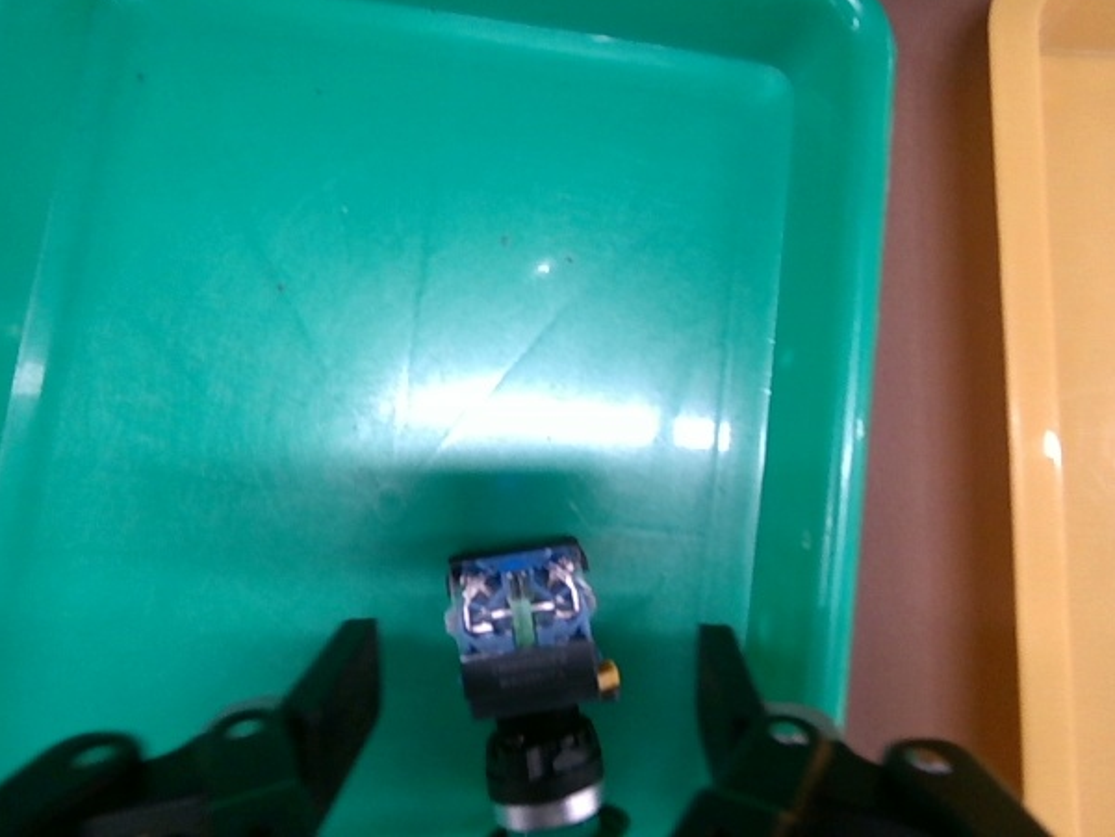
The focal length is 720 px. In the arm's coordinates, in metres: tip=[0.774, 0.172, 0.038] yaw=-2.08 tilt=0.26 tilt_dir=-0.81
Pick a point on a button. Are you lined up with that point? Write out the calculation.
Button: pixel (524, 622)
Going straight down, the gripper lands at: (542, 647)
Error right in the picture ≈ -0.004 m
Error up in the picture ≈ 0.006 m
Picture right, in the arm's axes = (cos(yaw), sin(yaw)) = (cos(-2.08), sin(-2.08)) = (-0.487, -0.873)
Picture up, in the arm's axes = (-sin(yaw), cos(yaw)) = (0.873, -0.487)
Move = error right × picture right + error up × picture up = -0.004 × (-0.487, -0.873) + 0.006 × (0.873, -0.487) = (0.007, 0.001) m
New position = tip + move = (0.774, 0.172) + (0.007, 0.001) = (0.781, 0.173) m
Distance to move = √(0.007² + 0.001²) = 0.007 m
Lined up (within 0.02 m)? 0.007 < 0.02, so yes
